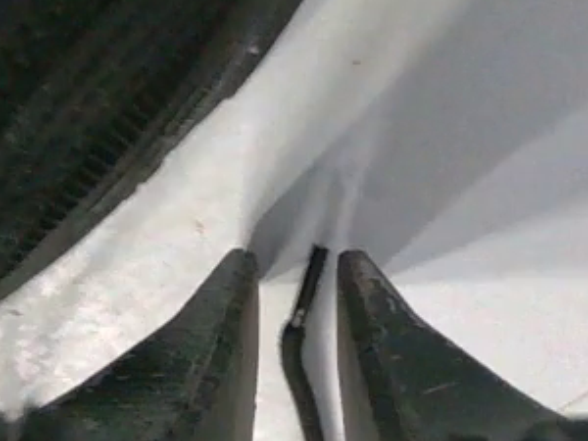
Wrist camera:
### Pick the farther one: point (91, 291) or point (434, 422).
Point (91, 291)

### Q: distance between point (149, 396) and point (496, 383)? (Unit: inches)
1.4 inches

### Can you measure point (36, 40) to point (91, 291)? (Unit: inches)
3.6 inches

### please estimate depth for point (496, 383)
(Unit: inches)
3.5 inches

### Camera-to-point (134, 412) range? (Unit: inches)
3.2 inches

